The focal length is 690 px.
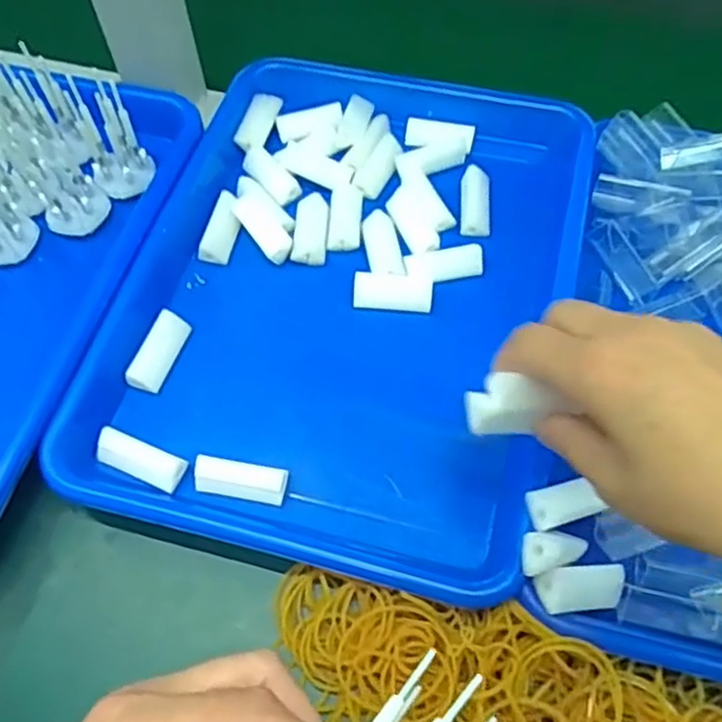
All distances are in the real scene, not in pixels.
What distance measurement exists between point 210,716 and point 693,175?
1.365 ft

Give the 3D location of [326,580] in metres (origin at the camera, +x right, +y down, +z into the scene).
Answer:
(-0.016, 0.104, 0.327)

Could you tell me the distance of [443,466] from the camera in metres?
0.363

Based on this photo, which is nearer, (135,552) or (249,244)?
(135,552)

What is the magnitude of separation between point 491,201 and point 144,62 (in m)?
0.253

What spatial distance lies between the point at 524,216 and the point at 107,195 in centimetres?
26.7

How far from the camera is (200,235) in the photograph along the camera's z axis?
42.6cm

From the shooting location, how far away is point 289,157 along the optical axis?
456 millimetres

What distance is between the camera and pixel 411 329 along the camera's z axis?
404 millimetres

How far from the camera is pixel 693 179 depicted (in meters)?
0.441

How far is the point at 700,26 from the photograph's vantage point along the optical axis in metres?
2.455

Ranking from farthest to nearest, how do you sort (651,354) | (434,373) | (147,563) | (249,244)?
(249,244), (434,373), (147,563), (651,354)

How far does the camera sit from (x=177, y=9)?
45.4 cm

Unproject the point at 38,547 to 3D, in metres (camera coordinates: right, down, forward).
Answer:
(-0.164, 0.094, 0.350)

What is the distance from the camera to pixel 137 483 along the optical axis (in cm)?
35.3

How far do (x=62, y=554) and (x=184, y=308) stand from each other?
0.149 m

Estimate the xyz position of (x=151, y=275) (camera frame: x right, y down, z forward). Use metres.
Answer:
(-0.122, -0.050, 0.403)

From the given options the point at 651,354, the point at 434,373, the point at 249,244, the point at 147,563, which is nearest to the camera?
the point at 651,354

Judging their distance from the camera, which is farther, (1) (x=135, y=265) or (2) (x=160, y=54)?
(2) (x=160, y=54)

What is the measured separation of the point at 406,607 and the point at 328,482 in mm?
79

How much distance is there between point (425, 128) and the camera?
1.531 feet

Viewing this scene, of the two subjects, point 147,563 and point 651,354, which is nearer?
point 651,354

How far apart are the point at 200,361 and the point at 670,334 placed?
25.8 centimetres
